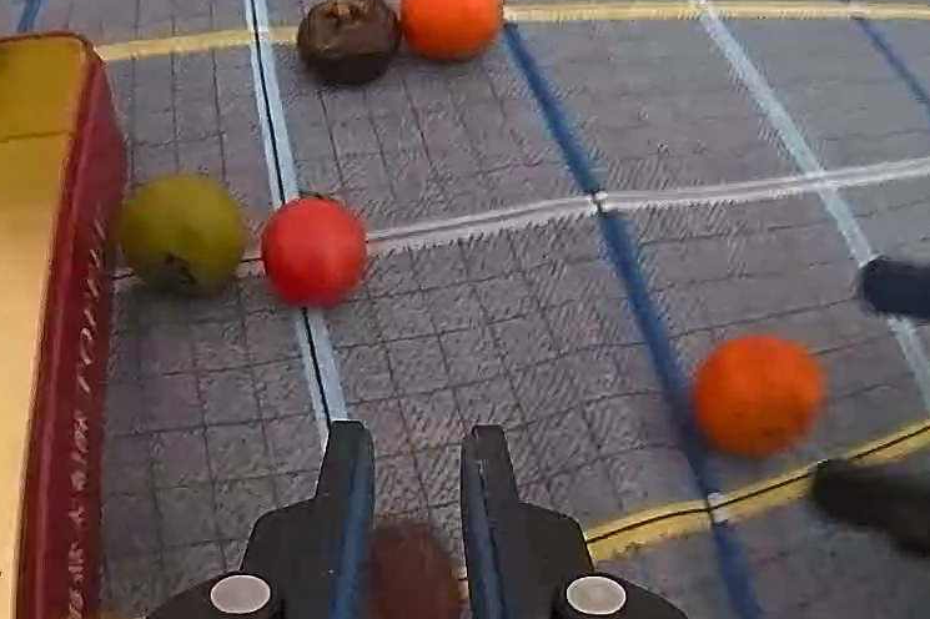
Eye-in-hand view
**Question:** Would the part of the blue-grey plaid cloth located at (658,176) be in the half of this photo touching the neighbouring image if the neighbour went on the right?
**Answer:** Yes.

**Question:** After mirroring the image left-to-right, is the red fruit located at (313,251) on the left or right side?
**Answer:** Right.

